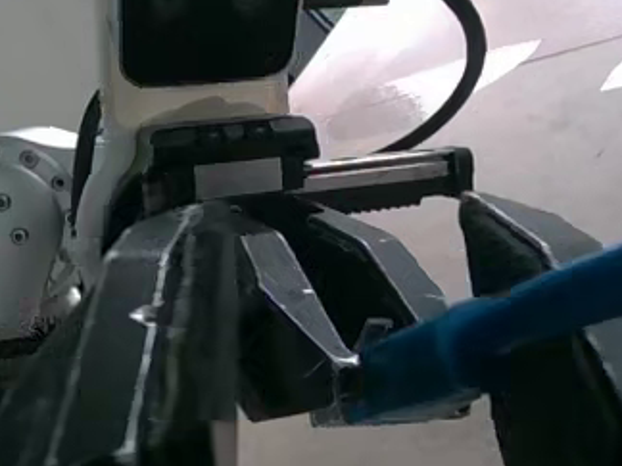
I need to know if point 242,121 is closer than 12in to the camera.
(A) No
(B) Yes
(B) Yes
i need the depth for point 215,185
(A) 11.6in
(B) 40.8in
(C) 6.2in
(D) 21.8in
(C) 6.2in
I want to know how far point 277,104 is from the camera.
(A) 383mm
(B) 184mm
(B) 184mm
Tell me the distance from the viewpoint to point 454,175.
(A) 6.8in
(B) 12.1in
(A) 6.8in
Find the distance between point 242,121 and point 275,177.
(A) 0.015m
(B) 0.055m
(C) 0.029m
(A) 0.015m
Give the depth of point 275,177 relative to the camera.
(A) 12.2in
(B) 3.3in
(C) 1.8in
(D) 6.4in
(D) 6.4in
